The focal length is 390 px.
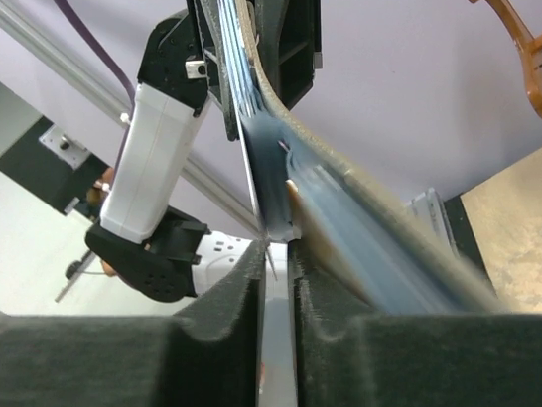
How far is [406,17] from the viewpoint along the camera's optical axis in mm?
542

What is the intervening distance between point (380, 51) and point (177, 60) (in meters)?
0.38

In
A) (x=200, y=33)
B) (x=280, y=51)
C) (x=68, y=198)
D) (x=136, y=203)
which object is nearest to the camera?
(x=280, y=51)

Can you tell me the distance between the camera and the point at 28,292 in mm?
2445

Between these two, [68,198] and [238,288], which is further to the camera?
[68,198]

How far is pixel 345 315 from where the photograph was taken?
7.7 centimetres

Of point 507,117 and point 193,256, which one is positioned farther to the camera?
point 507,117

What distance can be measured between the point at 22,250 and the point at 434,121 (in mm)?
2719

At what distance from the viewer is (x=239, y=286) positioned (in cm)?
9.6

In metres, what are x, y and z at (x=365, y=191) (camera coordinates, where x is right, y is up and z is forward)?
(0.022, 0.003, 0.089)

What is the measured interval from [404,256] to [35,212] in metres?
3.11

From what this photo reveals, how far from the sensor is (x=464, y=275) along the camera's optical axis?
0.08 meters

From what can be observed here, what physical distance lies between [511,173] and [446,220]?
0.397 ft

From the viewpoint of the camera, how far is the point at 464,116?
60.7 cm

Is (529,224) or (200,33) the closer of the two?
(200,33)

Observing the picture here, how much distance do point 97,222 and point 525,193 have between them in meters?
0.56

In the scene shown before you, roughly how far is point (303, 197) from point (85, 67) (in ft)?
2.27

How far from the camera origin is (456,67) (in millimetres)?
567

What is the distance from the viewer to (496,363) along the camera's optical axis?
1.23 inches

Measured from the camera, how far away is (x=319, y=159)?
0.323ft

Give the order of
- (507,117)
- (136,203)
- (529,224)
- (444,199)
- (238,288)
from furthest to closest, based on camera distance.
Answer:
(444,199) → (507,117) → (529,224) → (136,203) → (238,288)

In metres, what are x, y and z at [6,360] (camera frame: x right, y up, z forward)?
(-0.022, -0.013, 0.033)

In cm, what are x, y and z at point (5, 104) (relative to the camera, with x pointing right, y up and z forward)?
(-209.3, 77.8, 308.4)
